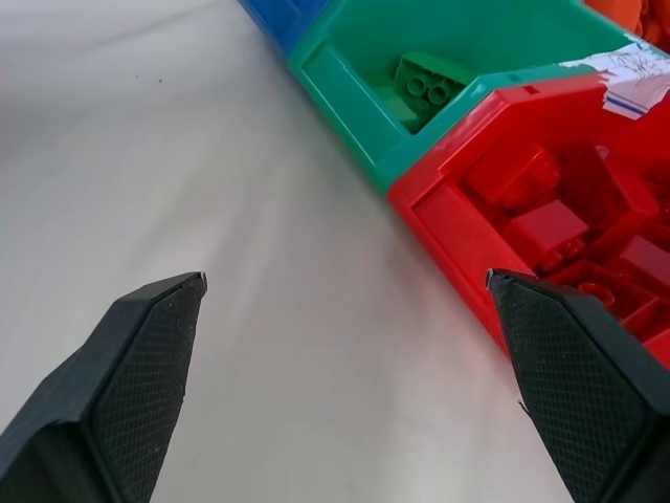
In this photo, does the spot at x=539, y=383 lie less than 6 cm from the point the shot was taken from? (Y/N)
N.

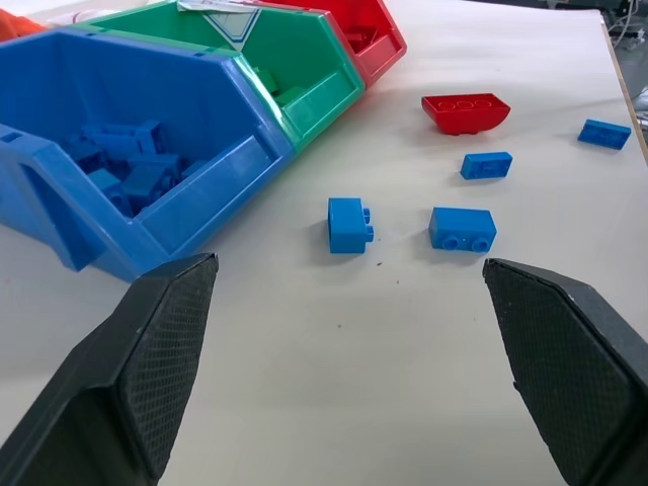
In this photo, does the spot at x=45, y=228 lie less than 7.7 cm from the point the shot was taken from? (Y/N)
N.

